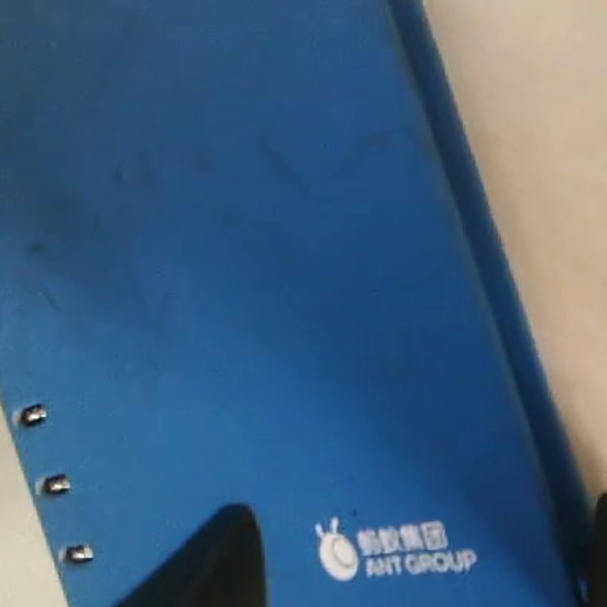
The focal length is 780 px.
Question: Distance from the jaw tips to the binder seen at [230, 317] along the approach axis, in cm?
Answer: 4.1 cm

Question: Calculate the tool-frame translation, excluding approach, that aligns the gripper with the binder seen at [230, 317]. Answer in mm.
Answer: left: 35 mm and up: 25 mm

